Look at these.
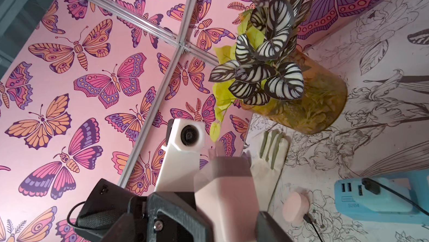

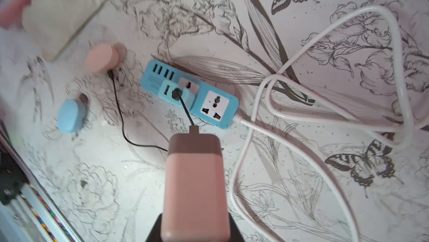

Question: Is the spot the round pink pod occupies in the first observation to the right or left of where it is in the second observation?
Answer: right

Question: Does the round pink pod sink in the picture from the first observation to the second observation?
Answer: no

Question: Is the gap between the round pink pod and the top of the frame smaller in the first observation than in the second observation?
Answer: no

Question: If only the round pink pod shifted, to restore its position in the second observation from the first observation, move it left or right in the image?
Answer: left

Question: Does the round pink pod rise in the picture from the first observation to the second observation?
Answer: yes

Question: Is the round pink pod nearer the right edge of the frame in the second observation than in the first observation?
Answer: no

